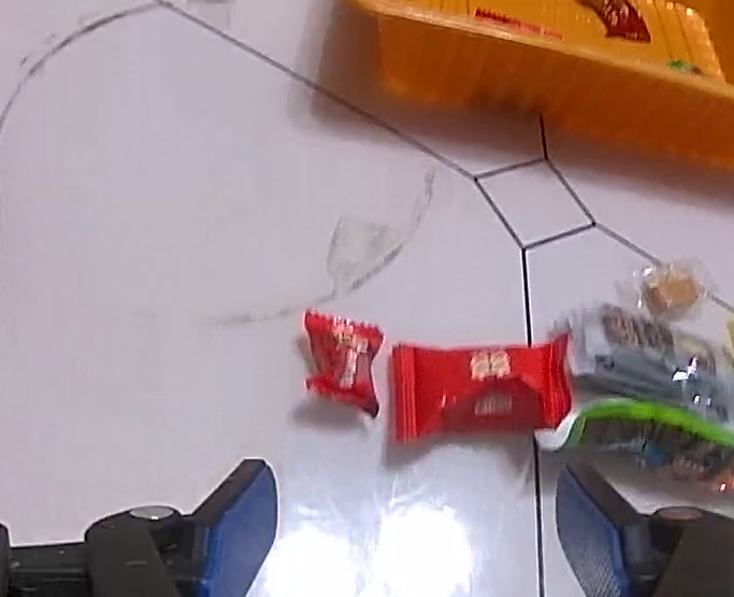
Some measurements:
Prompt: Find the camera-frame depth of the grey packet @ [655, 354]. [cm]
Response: It's roughly 30.0cm from the lens.

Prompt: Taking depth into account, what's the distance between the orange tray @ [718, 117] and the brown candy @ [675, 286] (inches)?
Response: Just about 4.1in.

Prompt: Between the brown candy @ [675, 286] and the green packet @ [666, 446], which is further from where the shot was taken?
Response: The brown candy lies farther out.

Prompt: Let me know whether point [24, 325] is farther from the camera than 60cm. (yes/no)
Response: no

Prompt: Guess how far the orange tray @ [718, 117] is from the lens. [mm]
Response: About 379mm.

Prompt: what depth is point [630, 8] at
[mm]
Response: Depth: 469mm.

